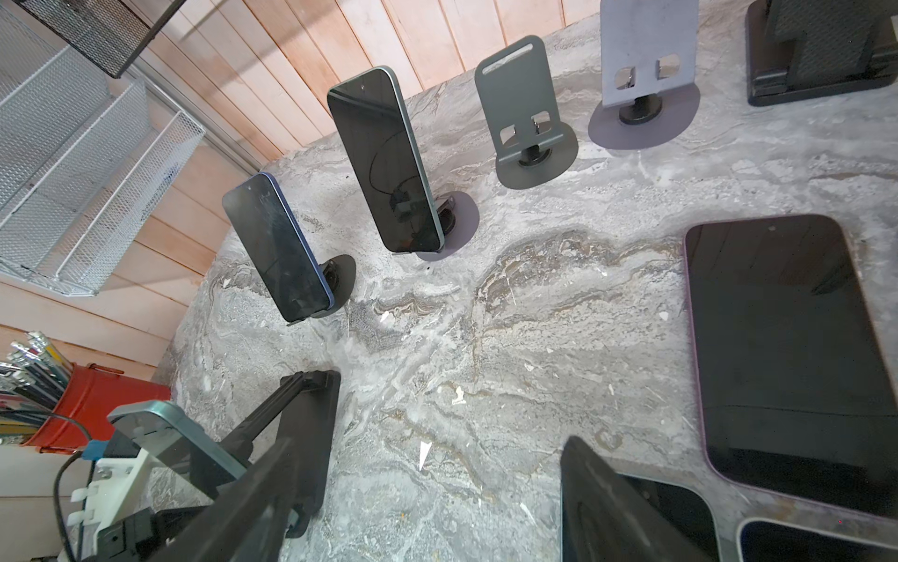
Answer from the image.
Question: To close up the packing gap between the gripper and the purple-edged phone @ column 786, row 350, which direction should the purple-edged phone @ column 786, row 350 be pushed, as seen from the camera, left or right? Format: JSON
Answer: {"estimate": "left"}

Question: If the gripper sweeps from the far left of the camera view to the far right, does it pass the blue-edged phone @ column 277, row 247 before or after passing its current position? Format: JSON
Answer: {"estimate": "before"}

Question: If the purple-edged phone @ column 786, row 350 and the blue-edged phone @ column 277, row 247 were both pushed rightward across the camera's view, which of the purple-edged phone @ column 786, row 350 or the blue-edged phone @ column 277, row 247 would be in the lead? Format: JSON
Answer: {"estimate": "the purple-edged phone"}

